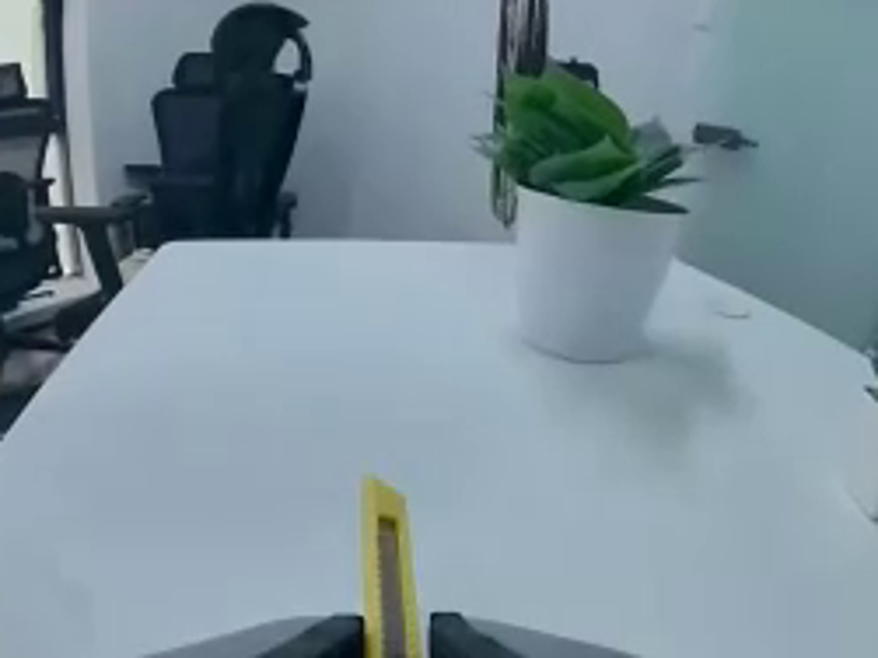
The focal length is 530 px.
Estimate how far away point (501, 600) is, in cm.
16.7
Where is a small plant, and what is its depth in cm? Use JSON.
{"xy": [561, 138], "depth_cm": 27.4}
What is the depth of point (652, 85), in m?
1.77
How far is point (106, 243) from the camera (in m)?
1.17
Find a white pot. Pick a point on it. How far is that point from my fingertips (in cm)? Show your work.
Where the fingertips would meet: at (364, 606), depth: about 10.7 cm
White pot: at (592, 264), depth: about 28.6 cm
Ahead = object depth - fingertip depth = 28.6 - 10.7 = 17.9 cm
Right of the fingertips: about 11.7 cm
Down from the fingertips: about -10.5 cm
Total distance = sqrt(ahead^2 + right^2 + down^2) = sqrt(17.9^2 + 11.7^2 + (-10.5)^2) = 23.8 cm
